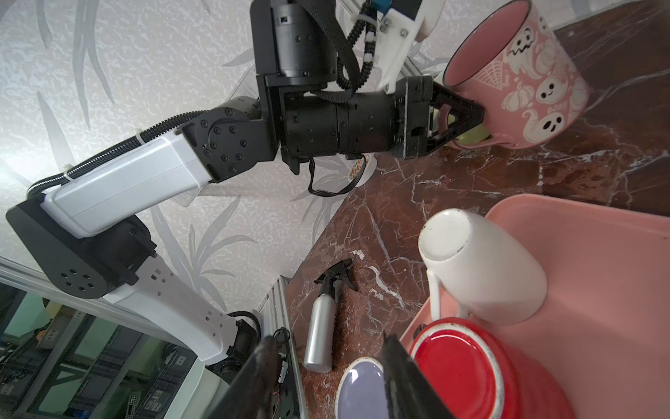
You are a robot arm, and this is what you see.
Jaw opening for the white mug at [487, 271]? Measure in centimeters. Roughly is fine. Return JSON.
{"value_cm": 11}
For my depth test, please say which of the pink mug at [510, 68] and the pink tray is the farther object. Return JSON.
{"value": "pink mug"}
